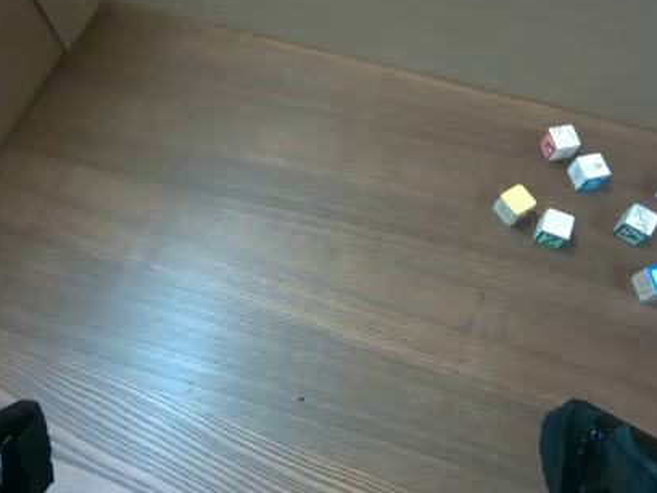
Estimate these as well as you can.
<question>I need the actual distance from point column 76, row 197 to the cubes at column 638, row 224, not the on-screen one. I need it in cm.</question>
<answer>65.8</answer>
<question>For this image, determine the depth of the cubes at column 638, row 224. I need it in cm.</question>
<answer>58.5</answer>
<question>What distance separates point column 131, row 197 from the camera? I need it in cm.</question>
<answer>63.7</answer>
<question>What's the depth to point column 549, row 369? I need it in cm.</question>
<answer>55.1</answer>
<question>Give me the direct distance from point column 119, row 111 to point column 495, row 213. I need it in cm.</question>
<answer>50.5</answer>
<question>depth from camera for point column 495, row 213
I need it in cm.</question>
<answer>62.8</answer>
